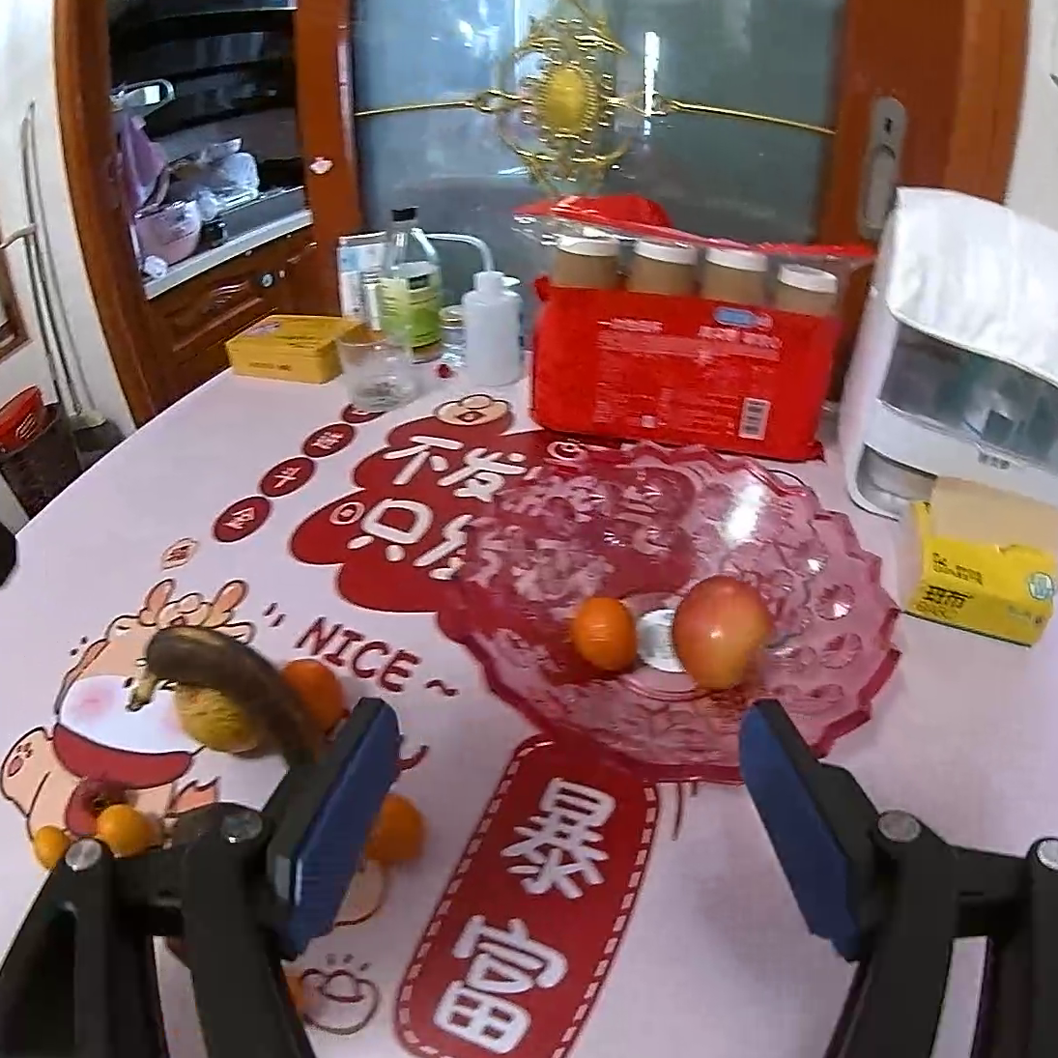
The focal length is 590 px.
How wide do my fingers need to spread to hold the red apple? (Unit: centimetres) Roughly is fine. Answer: 5 centimetres
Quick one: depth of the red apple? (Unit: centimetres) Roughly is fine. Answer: 32 centimetres
